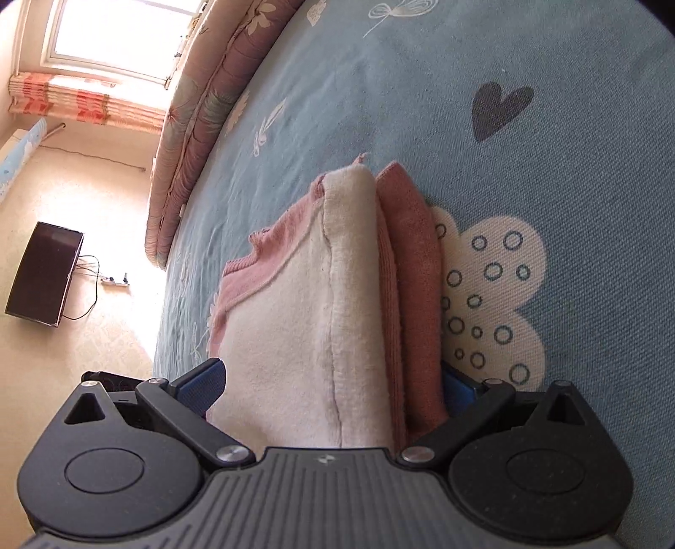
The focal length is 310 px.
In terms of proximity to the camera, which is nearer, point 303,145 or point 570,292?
point 570,292

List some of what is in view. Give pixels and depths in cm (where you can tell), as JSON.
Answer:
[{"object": "sweater", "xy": [295, 317], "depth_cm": 17.9}, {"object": "rolled floral quilt", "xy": [198, 118], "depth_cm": 88.8}, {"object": "bedspread", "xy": [379, 105], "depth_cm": 21.0}, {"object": "power strip", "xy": [113, 281], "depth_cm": 184.7}, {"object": "dark box", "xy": [42, 275]}]

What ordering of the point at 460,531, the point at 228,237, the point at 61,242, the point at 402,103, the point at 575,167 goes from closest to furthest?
1. the point at 460,531
2. the point at 575,167
3. the point at 402,103
4. the point at 228,237
5. the point at 61,242

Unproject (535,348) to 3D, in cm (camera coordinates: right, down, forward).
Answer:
(8.1, 2.3, 10.1)

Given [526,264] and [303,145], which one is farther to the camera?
[303,145]

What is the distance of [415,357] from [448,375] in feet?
0.059

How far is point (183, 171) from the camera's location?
3.492ft

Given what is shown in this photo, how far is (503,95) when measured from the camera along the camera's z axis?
0.120 meters

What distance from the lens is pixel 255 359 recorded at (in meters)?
0.205

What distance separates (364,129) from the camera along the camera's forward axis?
0.223 metres

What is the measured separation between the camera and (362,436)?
0.364 ft

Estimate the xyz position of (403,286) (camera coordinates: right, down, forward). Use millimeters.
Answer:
(35, -1, 142)

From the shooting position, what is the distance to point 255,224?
397 millimetres

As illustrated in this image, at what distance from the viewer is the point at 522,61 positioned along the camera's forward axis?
0.107 m

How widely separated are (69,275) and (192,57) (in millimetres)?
1679

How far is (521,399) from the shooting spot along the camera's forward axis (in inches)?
3.00

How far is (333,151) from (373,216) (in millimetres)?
150

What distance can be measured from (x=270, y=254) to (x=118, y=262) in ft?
7.405
